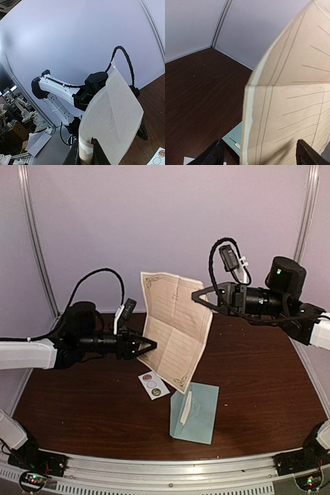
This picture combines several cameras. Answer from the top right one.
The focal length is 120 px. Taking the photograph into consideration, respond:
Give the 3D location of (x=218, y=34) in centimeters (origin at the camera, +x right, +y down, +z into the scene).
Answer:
(-21.6, -34.2, 77.1)

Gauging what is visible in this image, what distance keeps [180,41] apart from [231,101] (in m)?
0.41

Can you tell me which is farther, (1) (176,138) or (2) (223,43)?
(2) (223,43)

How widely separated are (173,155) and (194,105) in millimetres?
183

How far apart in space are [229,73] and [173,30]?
0.36 m

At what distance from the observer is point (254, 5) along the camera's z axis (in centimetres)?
60.9

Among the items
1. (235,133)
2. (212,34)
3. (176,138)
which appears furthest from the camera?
(212,34)

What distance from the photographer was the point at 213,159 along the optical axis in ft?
0.20

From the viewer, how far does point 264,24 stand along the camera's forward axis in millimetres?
638

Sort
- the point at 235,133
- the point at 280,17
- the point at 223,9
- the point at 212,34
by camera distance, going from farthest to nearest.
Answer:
the point at 212,34, the point at 223,9, the point at 280,17, the point at 235,133

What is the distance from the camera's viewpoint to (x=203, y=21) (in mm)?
583

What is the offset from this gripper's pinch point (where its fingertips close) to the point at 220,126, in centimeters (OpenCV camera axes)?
(-10.0, 8.4, 25.8)

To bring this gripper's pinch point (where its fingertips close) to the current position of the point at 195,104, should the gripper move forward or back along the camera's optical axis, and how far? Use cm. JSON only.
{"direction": "forward", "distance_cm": 28.4}

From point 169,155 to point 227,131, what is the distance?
194mm

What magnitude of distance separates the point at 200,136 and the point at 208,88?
21.3 cm

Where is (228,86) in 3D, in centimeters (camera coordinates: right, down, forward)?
(-8.5, 1.8, 52.2)

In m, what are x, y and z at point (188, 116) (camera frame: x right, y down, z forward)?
(-0.190, 0.106, 0.328)

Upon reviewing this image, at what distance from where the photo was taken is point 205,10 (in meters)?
0.54

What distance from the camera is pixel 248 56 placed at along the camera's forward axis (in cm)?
76.0

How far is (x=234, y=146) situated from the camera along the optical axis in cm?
30.8

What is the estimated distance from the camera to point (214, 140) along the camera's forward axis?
30.3cm

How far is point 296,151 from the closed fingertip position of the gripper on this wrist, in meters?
0.03

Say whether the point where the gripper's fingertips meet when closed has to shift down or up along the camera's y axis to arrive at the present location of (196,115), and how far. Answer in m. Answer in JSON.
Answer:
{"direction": "down", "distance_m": 0.048}

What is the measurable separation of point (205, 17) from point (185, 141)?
624 millimetres

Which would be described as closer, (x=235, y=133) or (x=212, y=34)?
(x=235, y=133)

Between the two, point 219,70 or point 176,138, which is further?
point 219,70

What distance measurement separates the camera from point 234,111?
1.381 ft
